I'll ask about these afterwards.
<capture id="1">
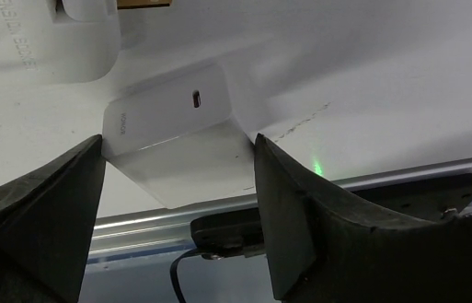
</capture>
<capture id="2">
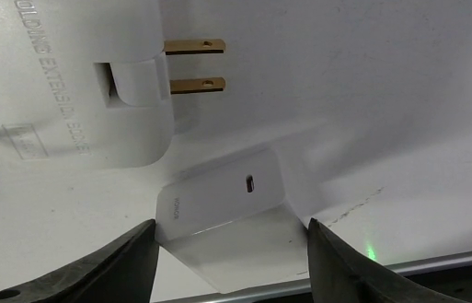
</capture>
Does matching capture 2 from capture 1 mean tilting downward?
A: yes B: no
B
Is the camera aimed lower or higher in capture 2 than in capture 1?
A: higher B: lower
A
